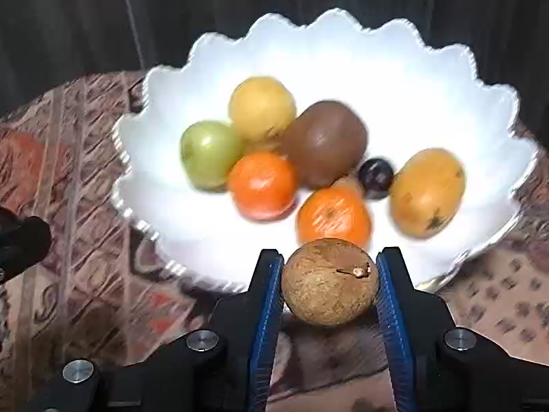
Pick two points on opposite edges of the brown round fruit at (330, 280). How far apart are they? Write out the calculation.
Real size ~ 2.4 cm
Opposite edges: (330, 237), (330, 327)
Size in the image = 327 - 237 = 90 px
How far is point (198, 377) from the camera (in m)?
0.07
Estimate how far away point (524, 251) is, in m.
0.27
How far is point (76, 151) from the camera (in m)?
0.34
